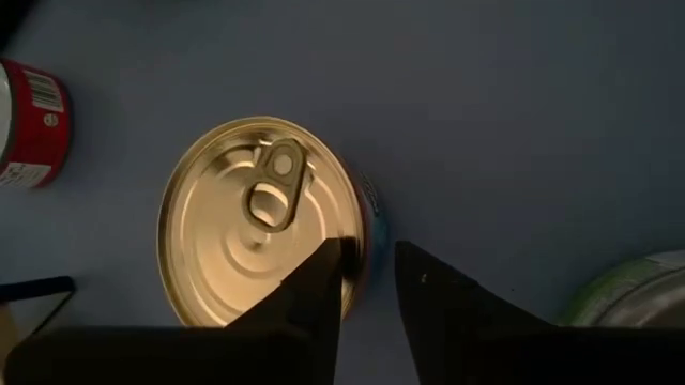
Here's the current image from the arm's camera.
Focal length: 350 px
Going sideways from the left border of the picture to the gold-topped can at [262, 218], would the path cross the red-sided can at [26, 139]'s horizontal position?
Yes.
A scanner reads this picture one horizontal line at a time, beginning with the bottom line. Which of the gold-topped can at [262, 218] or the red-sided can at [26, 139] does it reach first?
The gold-topped can.
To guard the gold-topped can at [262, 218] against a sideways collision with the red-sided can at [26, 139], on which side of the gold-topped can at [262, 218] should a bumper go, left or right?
Left.
